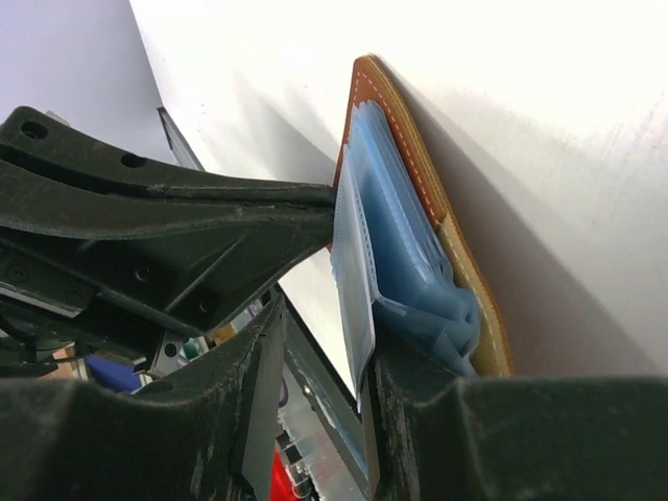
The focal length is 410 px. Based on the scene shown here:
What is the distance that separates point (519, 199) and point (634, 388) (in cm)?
6.2

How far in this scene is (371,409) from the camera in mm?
94

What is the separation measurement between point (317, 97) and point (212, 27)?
12.6 cm

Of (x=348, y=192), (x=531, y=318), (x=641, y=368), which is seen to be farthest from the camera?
(x=348, y=192)

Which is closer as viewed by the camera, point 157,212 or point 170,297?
point 157,212

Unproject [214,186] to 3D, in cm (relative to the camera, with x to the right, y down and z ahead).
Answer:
(-4.5, -2.4, 14.9)

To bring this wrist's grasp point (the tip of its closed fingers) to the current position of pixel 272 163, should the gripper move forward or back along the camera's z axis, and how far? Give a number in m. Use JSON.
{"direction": "forward", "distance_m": 0.084}

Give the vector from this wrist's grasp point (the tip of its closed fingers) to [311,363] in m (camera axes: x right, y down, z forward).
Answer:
(-0.016, 0.079, 0.215)

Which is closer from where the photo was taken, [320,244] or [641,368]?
[641,368]

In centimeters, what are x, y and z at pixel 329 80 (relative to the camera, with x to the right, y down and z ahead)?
(-0.3, -6.0, 14.1)

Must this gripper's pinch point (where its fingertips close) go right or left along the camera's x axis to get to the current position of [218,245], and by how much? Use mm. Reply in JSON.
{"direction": "left", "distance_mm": 38}

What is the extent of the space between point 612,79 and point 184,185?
13.0 centimetres

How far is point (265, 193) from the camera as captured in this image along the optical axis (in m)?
0.150

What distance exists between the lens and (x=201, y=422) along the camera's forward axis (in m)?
0.057

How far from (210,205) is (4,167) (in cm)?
6.5

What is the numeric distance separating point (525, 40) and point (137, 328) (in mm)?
169

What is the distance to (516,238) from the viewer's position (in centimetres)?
9.5

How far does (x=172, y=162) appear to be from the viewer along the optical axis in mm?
691

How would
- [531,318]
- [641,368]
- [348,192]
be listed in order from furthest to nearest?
1. [348,192]
2. [531,318]
3. [641,368]

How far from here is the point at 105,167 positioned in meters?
0.147

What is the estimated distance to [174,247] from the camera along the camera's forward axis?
0.153 m

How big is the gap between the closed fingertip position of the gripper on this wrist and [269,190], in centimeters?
4.6

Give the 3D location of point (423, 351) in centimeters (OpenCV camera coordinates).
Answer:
(2.1, 2.4, 10.2)

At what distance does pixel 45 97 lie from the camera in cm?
53.5

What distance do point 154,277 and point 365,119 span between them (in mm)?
105

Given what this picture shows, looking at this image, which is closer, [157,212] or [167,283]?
[157,212]

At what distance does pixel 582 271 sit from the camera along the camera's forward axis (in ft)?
0.268
